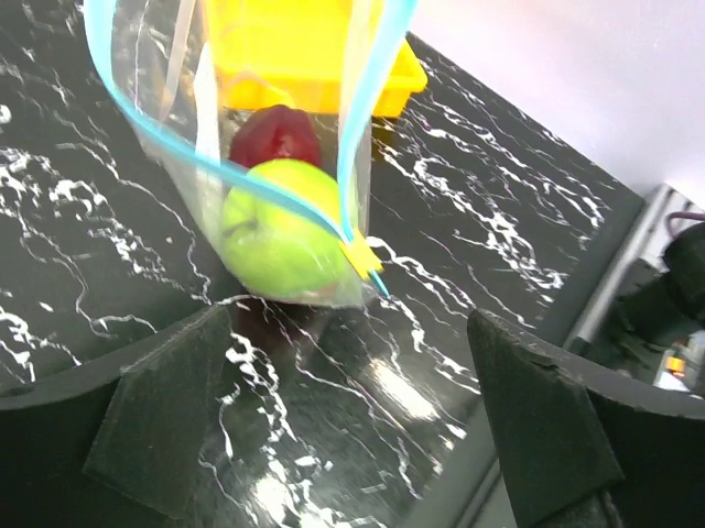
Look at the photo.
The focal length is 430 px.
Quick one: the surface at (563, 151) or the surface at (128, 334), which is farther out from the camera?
I'd go with the surface at (563, 151).
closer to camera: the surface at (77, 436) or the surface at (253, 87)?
Closer: the surface at (77, 436)
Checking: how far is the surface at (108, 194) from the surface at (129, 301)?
It comes to 11.3 centimetres.
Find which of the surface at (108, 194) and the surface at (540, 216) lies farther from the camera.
The surface at (540, 216) is deeper.
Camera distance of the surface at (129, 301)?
Depth: 33.1 centimetres.
